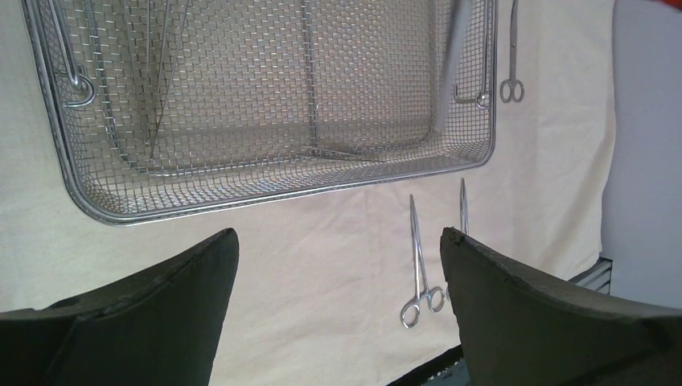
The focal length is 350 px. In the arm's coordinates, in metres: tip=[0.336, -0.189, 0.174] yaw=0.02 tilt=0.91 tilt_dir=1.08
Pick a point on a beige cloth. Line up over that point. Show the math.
Beige cloth: pixel (316, 333)
Where the gripper would land: (237, 197)
Offset right in the picture ≈ 0.073 m
Offset up in the picture ≈ -0.141 m
Picture right, in the arm's axes = (cos(yaw), sin(yaw)) = (cos(0.02), sin(0.02)) = (1.000, 0.020)
Picture up, in the arm's axes = (-sin(yaw), cos(yaw)) = (-0.020, 1.000)
Move = offset right * picture right + offset up * picture up = 0.073 * (1.000, 0.020) + (-0.141) * (-0.020, 1.000) = (0.076, -0.140) m
Goal = tip + move = (0.336, -0.189) + (0.076, -0.140) = (0.412, -0.329) m
Distance to move = sqrt(0.076^2 + (-0.140)^2) = 0.159 m
Lined up already (within 0.02 m)? 0.159 >= 0.02, so no
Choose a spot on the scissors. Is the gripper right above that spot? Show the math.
Scissors: pixel (427, 293)
Where the gripper would land: (237, 197)
Offset right in the picture ≈ 0.225 m
Offset up in the picture ≈ -0.134 m
Picture right, in the arm's axes = (cos(yaw), sin(yaw)) = (cos(0.02), sin(0.02)) = (1.000, 0.020)
Picture up, in the arm's axes = (-sin(yaw), cos(yaw)) = (-0.020, 1.000)
Move = offset right * picture right + offset up * picture up = 0.225 * (1.000, 0.020) + (-0.134) * (-0.020, 1.000) = (0.228, -0.130) m
Goal = tip + move = (0.336, -0.189) + (0.228, -0.130) = (0.564, -0.319) m
Distance to move = sqrt(0.228^2 + (-0.130)^2) = 0.262 m
Lined up (within 0.02 m)? 0.262 >= 0.02, so no
